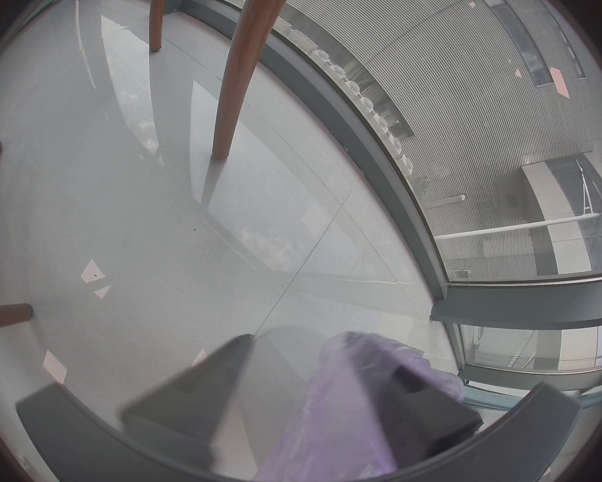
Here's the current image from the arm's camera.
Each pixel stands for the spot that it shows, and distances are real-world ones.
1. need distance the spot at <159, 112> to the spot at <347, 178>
41 cm
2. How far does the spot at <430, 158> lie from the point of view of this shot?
38 cm
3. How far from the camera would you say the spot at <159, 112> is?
21 cm
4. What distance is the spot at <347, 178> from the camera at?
41 cm
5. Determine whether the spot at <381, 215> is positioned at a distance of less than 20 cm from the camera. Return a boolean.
false
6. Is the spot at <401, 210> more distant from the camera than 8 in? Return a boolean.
true
